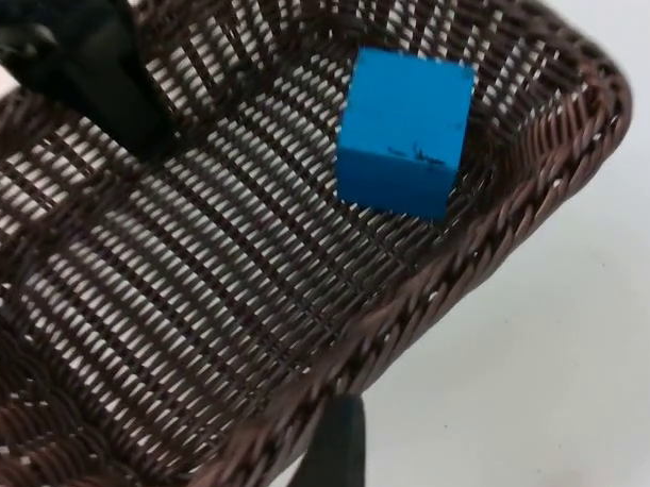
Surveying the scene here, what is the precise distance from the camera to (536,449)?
0.388 m

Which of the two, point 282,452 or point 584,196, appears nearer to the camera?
point 282,452

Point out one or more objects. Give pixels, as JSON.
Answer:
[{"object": "blue cube", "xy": [401, 131]}]

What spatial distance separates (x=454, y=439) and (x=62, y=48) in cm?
29.7

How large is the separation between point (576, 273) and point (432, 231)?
0.356ft

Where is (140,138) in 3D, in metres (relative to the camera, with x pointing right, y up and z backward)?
(-0.087, 0.050, -0.312)

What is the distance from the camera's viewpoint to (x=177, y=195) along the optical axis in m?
0.428

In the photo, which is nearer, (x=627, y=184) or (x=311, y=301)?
(x=311, y=301)

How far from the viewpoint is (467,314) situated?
0.427 meters

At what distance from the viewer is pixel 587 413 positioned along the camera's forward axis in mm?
398

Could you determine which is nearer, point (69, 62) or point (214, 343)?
point (69, 62)

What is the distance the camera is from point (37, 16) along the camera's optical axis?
24.2 cm

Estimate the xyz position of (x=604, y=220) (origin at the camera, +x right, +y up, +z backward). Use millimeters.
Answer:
(196, 16, -460)

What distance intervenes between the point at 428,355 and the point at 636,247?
167 millimetres

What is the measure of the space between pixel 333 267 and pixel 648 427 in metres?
0.214

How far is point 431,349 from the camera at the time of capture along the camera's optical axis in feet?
1.366

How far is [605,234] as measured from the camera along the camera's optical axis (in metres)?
0.455

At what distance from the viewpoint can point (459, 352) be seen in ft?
1.362
